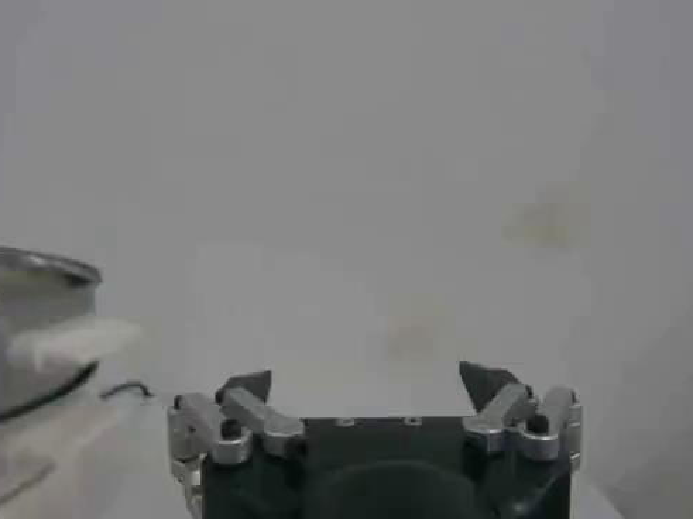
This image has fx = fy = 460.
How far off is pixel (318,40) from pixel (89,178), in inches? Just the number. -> 15
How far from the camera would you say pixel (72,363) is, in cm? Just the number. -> 28
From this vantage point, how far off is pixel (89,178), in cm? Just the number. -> 66
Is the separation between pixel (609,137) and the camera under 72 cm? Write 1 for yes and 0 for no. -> 1
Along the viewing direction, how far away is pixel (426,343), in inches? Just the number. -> 24
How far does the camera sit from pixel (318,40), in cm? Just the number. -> 59
